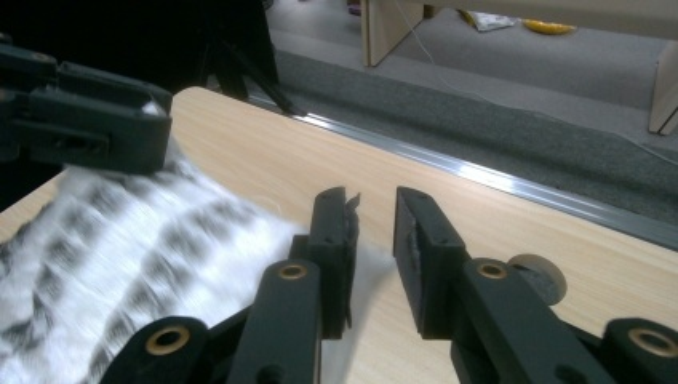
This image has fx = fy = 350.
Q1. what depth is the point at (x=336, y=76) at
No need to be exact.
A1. The distance from the camera to the point at (x=336, y=76) comes out to 1.7 meters.

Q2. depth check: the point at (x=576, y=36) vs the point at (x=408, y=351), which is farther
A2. From the camera's viewpoint, the farther of the point at (x=576, y=36) and the point at (x=408, y=351) is the point at (x=576, y=36).

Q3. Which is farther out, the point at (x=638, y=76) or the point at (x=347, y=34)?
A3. Of the point at (x=638, y=76) and the point at (x=347, y=34), the more remote from the camera is the point at (x=347, y=34).

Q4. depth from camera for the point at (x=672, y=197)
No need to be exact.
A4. The camera is separated from the point at (x=672, y=197) by 1.1 meters.

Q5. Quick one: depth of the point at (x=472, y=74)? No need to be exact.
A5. The distance from the camera to the point at (x=472, y=74) is 1.6 meters.

